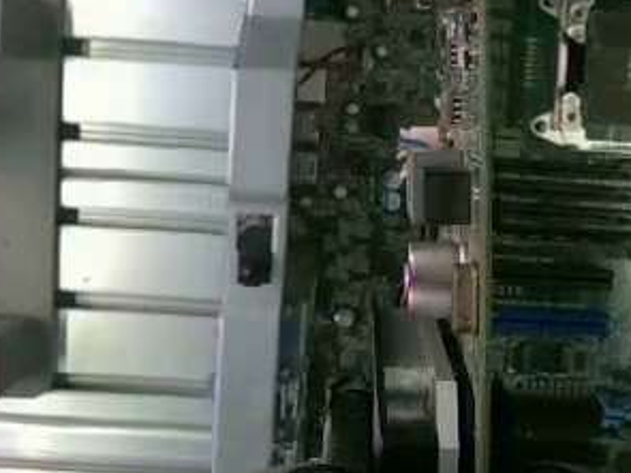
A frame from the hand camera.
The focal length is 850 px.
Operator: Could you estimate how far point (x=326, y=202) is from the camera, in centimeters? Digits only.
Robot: 38.0
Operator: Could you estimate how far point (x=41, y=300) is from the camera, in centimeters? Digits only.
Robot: 41.0
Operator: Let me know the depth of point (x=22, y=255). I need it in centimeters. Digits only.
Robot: 40.7
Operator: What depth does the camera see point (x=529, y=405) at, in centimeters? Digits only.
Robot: 38.9
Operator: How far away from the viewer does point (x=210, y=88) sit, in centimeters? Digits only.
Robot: 39.7
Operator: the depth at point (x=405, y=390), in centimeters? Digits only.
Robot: 12.6
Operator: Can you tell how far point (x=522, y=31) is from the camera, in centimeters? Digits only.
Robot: 36.4
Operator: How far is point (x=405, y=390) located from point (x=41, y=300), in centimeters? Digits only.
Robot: 31.7
